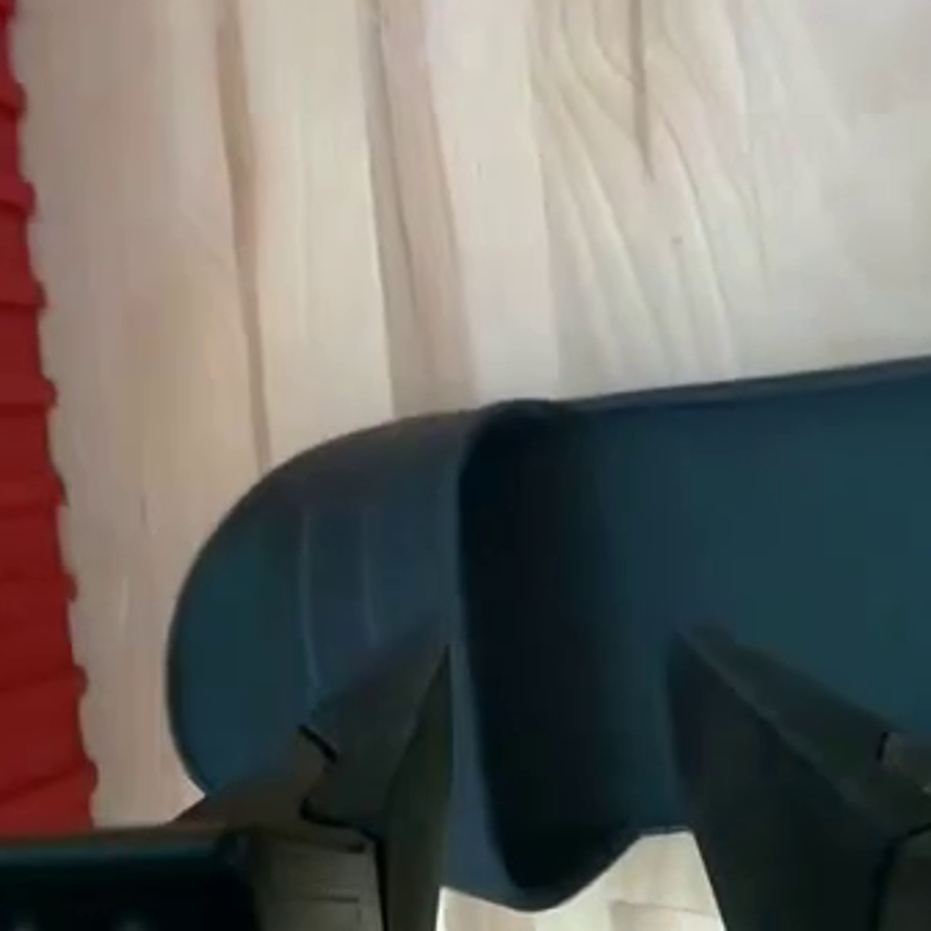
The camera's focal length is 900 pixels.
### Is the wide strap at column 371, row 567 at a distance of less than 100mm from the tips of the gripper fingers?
Yes.

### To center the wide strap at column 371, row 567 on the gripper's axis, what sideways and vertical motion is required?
Left by 32mm, then down by 22mm.

